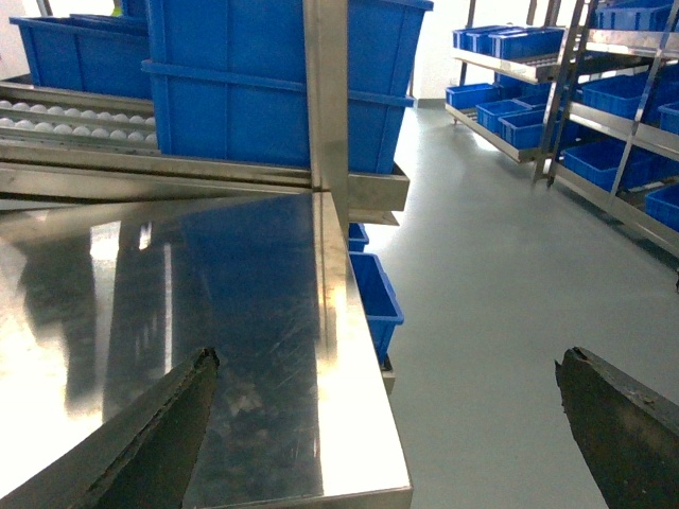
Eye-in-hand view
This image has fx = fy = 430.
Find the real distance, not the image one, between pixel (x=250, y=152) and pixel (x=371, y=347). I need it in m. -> 0.545
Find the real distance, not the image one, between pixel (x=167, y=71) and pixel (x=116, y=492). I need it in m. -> 0.800
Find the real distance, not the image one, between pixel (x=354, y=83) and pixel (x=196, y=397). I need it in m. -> 0.768
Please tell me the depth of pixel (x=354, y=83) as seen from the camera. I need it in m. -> 0.769
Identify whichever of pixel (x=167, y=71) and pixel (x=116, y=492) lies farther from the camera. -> pixel (x=167, y=71)
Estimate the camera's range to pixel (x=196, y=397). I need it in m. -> 0.091
